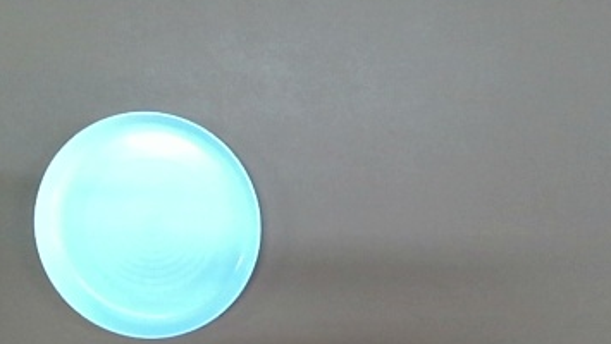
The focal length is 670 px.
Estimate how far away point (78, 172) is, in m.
0.55
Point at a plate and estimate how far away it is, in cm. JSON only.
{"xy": [145, 221], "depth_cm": 55.4}
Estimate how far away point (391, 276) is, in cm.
55.9
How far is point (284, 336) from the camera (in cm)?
56.9
